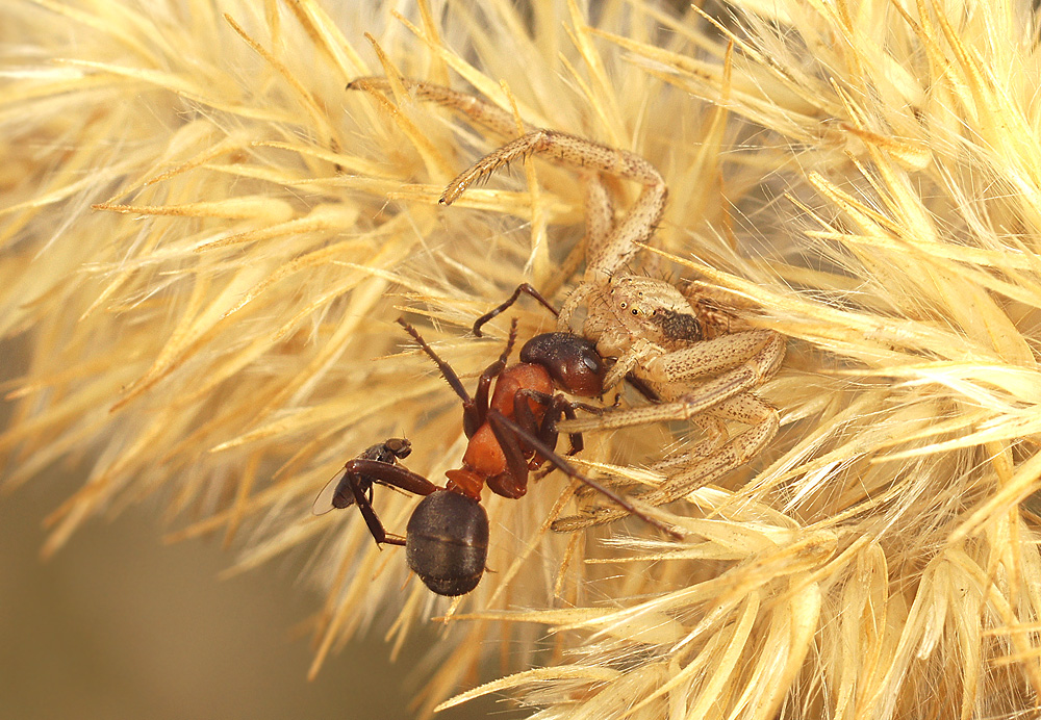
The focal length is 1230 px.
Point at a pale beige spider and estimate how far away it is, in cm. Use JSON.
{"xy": [635, 312], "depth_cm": 3.1}
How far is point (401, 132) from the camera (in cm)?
3.0
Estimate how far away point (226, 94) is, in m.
0.031
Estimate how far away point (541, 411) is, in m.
0.030
